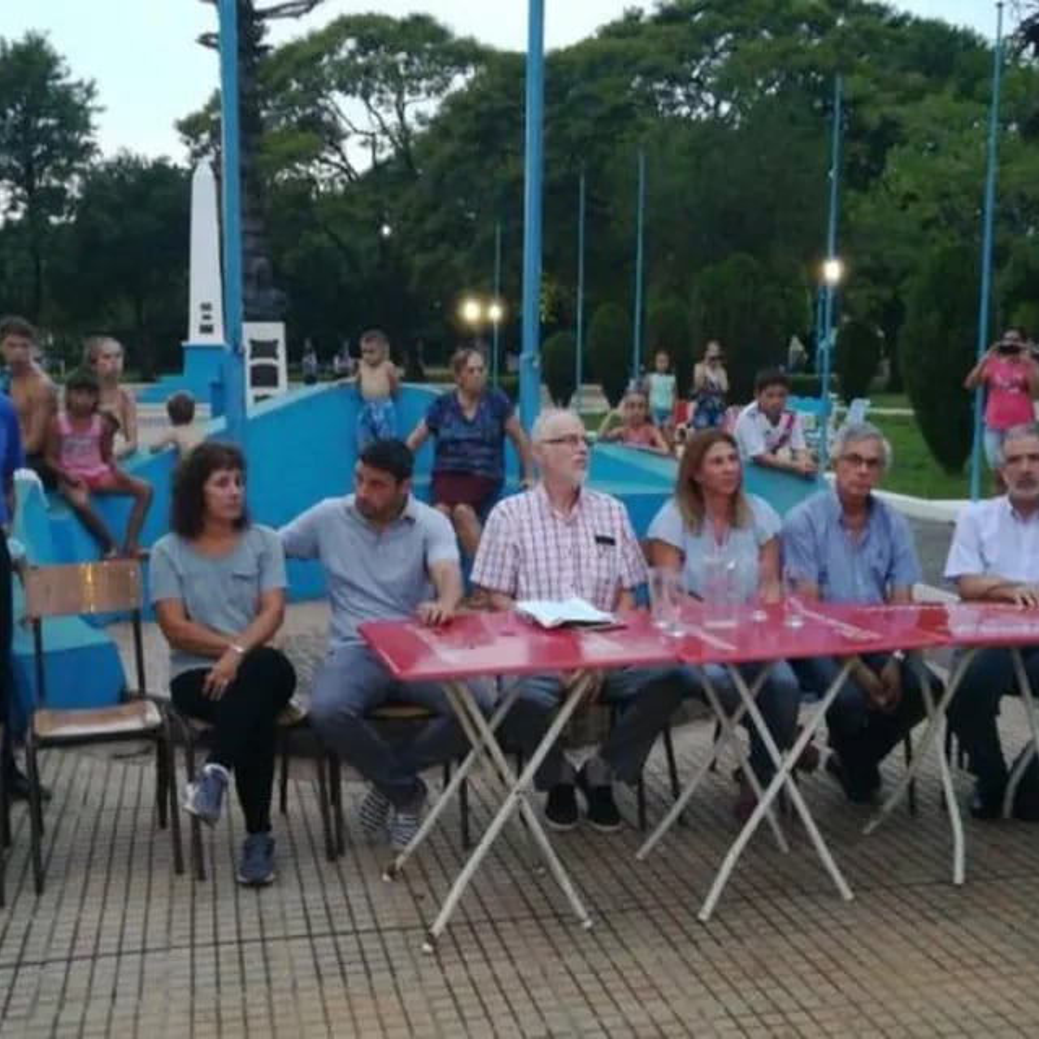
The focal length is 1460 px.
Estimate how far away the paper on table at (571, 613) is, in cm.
422.7
